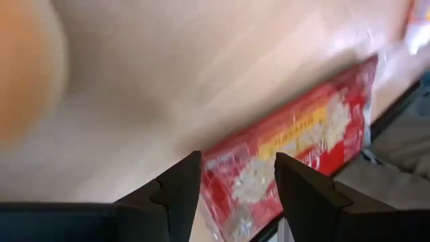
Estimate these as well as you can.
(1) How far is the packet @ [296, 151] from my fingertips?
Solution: about 9.3 cm
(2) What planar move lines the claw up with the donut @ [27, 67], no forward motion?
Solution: 8.1 cm left and 4.7 cm up
